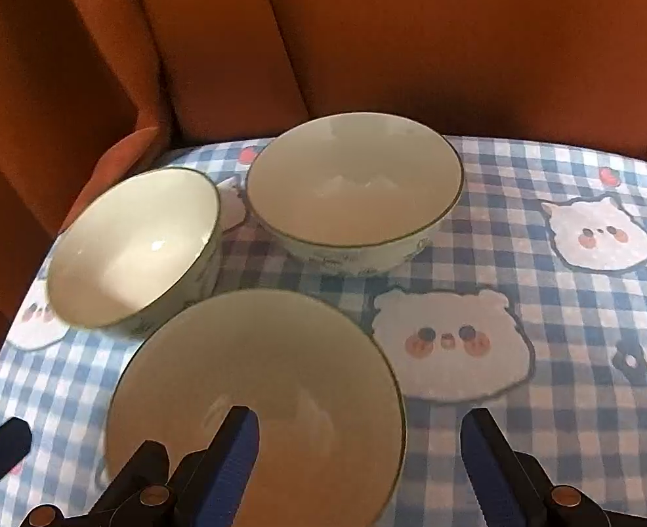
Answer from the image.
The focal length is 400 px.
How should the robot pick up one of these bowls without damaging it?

Grip it gently by the rim with one finger inside and one outside, and keep it from knocking against the others.

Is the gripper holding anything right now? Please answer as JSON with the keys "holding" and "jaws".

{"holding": null, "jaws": "open"}

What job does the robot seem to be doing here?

It seems to be getting ready to pick up or arrange the bowls on the table.

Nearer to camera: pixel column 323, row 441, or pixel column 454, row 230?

Pixel column 323, row 441

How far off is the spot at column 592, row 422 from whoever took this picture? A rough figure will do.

Roughly 18 cm

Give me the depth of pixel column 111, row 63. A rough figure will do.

Roughly 27 cm

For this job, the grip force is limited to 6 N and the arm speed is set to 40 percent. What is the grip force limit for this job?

The grip force is limited to 6 N.

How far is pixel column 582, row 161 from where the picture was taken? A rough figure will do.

Roughly 31 cm

